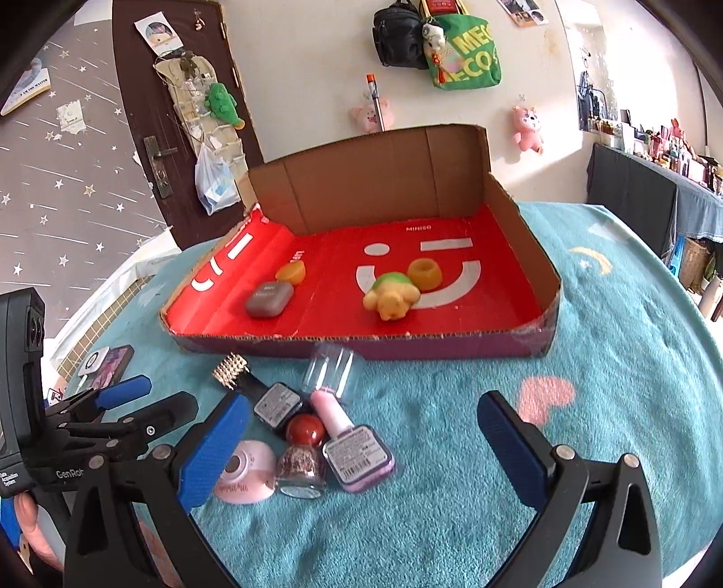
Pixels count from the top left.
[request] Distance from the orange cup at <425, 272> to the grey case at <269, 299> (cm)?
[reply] From the grey case at <269, 299> to the orange cup at <425, 272> it is 16.2 cm.
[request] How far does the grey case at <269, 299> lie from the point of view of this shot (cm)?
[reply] In this image, the depth of the grey case at <269, 299> is roughly 28.2 cm.
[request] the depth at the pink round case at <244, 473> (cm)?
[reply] Relative to the camera, the pink round case at <244, 473> sits at a depth of 14.2 cm.
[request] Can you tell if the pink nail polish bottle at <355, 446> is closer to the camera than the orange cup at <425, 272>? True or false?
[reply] true
